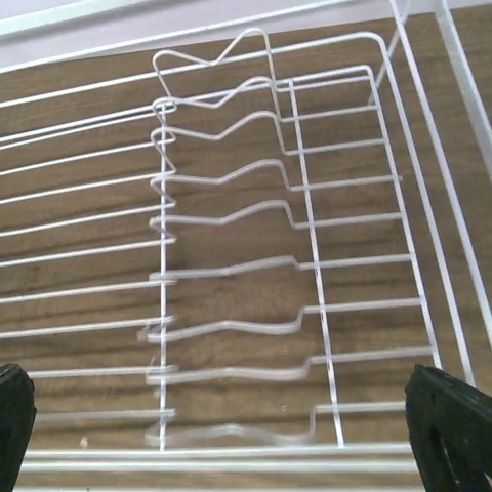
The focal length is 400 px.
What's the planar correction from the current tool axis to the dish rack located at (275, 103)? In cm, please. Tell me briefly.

Shift 4.4 centimeters right and 4.0 centimeters up.

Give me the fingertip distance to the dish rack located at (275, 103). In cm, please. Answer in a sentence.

The separation between the fingertips and the dish rack measures 27.2 centimeters.

